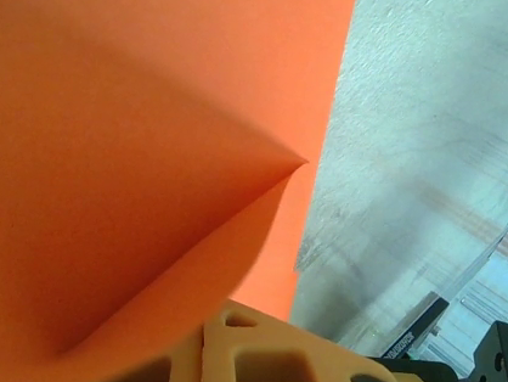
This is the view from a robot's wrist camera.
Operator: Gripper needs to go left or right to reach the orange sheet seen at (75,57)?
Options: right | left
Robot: left
